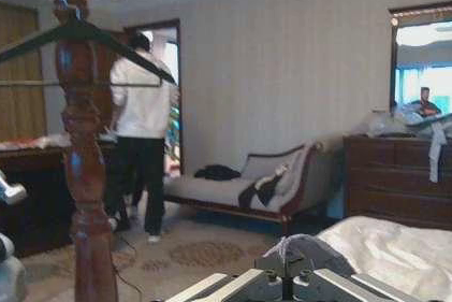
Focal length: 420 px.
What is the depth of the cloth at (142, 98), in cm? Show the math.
Actual size ≈ 48.8 cm
Endpoints: (113, 97), (174, 100)
Apparent size = √((174 - 113)² + (100 - 97)²) = 61 px
Depth = focal length · actual size / apparent size = 420 · 48.8 / 61 = 336.0 cm
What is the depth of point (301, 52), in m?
3.927
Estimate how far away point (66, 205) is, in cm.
346.4
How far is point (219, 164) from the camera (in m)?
4.590
